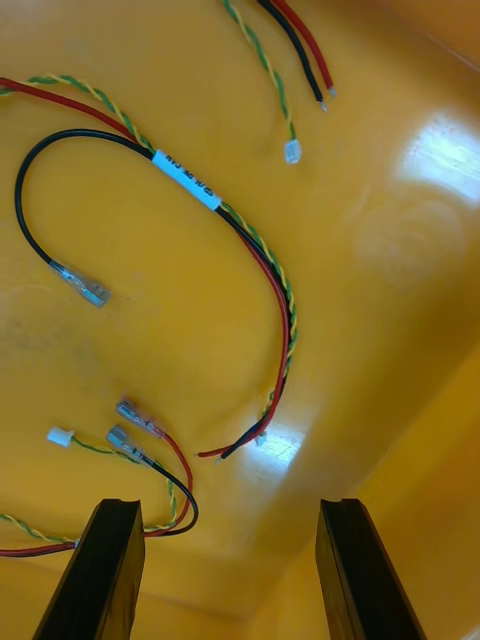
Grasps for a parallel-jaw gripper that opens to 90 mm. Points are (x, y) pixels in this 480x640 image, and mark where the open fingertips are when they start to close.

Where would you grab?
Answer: [[187, 390], [328, 419]]

